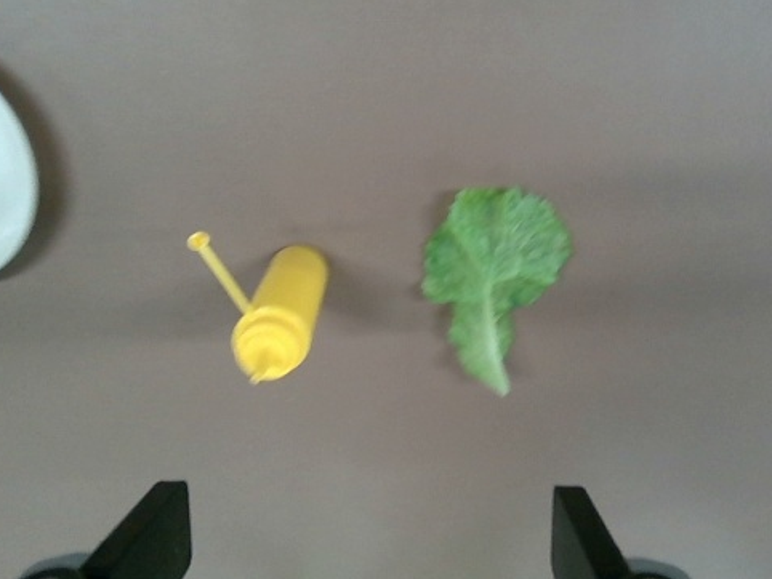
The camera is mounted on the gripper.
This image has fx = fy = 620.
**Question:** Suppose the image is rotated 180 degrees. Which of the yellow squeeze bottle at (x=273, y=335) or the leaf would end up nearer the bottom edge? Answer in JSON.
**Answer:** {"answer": "the leaf"}

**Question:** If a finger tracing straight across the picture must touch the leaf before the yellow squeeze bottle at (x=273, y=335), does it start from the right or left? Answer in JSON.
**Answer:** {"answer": "right"}

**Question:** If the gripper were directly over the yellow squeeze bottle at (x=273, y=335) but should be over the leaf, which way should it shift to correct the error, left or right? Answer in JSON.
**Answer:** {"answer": "right"}

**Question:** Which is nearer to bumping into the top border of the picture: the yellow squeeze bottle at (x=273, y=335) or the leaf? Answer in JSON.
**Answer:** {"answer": "the leaf"}

